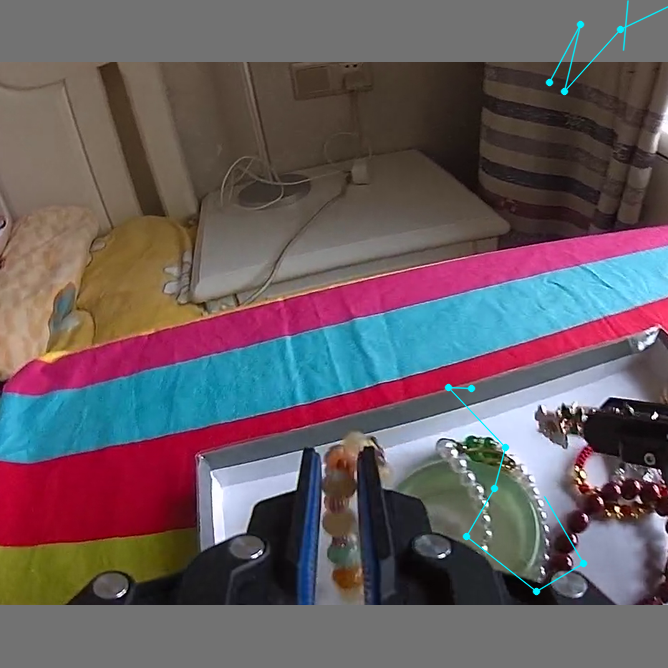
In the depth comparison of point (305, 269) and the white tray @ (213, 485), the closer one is the white tray @ (213, 485).
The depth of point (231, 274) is 65.9 cm.
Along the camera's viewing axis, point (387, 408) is 21.9 cm out.
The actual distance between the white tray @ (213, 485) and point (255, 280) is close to 46.3 cm.
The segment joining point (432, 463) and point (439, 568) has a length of 13.6 cm.
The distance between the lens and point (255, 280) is 64.2 cm.
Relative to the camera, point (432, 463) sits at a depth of 20.2 cm.
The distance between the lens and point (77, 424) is 27.4 cm.
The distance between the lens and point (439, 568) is 7.0 cm.
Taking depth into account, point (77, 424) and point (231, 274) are 41.6 cm apart.
